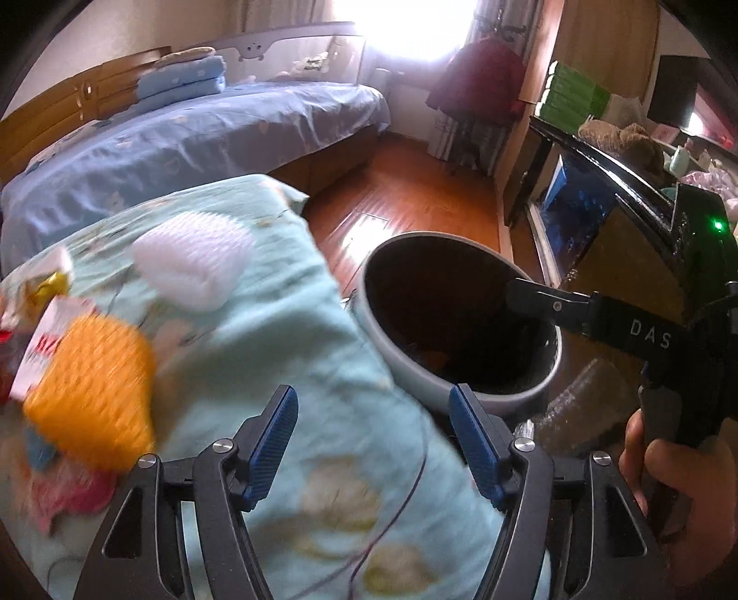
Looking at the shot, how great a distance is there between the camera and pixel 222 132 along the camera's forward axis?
46.4 centimetres

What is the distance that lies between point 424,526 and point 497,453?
5.8 centimetres

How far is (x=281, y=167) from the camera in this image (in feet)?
2.44

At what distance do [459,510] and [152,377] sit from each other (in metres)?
0.16

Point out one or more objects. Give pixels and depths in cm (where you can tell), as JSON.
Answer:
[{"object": "orange foam net", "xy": [92, 388]}, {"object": "table", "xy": [286, 323], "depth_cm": 15.1}, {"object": "white foam net", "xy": [194, 263]}]

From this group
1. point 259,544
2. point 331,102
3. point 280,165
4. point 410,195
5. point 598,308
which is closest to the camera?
point 259,544

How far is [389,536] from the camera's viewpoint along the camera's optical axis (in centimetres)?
9.3

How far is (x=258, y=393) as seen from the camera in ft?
0.42

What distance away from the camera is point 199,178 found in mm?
457

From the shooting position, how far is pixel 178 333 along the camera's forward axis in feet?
0.46

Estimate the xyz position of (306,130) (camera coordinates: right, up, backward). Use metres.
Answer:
(-0.215, 0.592, -0.753)

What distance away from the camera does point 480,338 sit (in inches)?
13.67

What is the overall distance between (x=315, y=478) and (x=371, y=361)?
6.6 cm

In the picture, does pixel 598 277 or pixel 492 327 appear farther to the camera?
pixel 598 277

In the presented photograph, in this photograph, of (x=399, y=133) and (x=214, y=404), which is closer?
(x=214, y=404)

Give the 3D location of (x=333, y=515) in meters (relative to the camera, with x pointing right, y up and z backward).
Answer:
(-0.017, -0.084, -0.097)

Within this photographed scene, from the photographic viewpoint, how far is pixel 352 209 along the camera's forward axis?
3.927 feet

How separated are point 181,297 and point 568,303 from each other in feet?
0.71
